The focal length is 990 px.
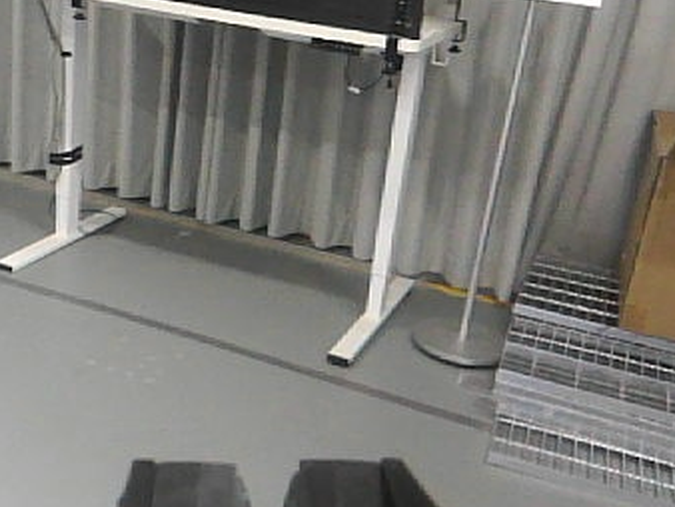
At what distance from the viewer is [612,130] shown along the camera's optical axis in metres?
2.942

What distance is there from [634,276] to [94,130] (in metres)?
1.893

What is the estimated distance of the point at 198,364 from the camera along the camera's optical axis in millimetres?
2421

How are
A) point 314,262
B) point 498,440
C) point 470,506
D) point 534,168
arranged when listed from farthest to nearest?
point 314,262, point 534,168, point 498,440, point 470,506

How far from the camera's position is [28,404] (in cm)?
212.9

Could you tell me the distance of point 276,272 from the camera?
3035mm

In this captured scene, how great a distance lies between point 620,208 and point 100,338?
5.159 feet

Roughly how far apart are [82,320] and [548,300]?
1.218 m

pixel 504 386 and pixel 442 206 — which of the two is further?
pixel 442 206

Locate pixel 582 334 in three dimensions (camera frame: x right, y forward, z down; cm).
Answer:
(59.6, 246.9, 20.0)

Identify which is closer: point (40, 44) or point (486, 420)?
point (486, 420)

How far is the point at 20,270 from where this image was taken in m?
2.800

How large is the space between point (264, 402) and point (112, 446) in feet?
1.332

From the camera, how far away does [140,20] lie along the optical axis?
319.8 centimetres

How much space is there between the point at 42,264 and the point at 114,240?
0.312m

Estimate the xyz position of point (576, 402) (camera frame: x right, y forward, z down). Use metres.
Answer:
(0.539, 2.286, 0.339)

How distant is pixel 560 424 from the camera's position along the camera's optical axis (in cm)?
230.4

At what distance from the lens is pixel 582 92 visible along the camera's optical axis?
2.884m

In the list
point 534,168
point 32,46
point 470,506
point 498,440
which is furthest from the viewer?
point 32,46

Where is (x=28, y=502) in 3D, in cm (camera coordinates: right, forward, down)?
(-57.7, 180.9, 46.7)

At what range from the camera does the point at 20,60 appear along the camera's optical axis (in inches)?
135.13

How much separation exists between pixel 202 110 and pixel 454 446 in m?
1.515

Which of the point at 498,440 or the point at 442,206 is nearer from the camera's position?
the point at 498,440
